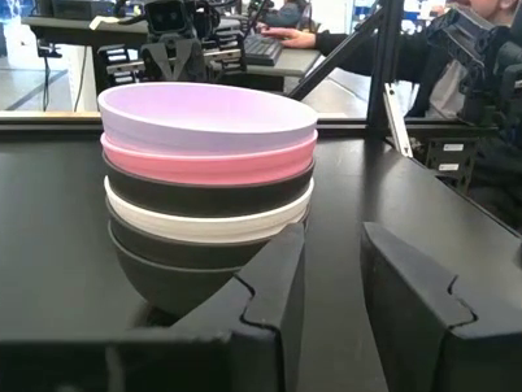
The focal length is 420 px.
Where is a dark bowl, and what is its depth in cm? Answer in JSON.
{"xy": [164, 197], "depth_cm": 25.0}
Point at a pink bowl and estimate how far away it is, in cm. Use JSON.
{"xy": [268, 166], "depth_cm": 25.5}
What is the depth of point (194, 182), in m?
0.245
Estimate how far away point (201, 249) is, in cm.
25.9
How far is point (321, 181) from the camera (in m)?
0.596
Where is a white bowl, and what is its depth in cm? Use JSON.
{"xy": [247, 227], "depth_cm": 26.2}
